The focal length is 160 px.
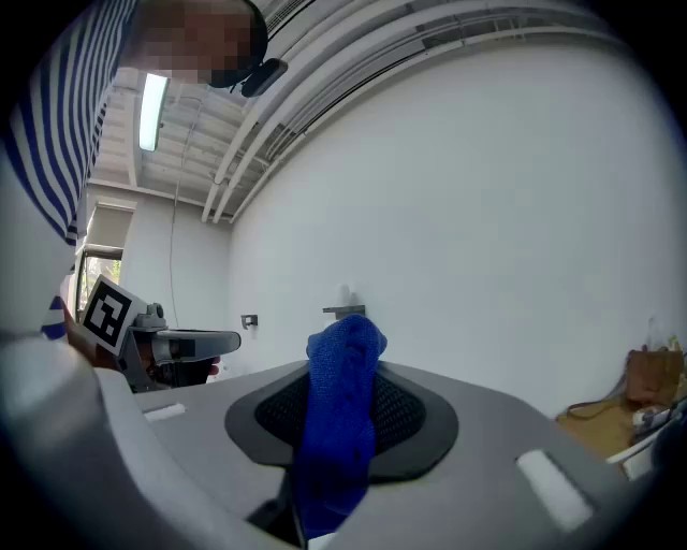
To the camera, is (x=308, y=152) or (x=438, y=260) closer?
(x=438, y=260)

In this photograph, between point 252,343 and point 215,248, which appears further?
point 215,248

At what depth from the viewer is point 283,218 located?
49.27 inches

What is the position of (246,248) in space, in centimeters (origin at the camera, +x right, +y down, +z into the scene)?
(-117.8, -33.9, 177.3)

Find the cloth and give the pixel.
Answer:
(341, 414)

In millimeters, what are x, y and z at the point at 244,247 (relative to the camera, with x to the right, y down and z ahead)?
(-1246, -364, 1827)

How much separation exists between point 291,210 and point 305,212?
0.202 m

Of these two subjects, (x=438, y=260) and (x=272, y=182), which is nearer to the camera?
(x=438, y=260)

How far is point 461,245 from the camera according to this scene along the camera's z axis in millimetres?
497

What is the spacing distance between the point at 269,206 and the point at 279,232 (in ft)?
1.421

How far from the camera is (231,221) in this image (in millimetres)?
2250

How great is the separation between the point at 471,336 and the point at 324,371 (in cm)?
59.5

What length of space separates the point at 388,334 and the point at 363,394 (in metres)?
0.606

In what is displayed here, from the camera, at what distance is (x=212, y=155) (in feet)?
4.241

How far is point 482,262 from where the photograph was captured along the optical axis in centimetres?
44.9

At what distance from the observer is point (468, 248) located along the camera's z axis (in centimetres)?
48.1

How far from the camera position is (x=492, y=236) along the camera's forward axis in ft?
1.411

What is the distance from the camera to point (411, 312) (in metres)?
0.591
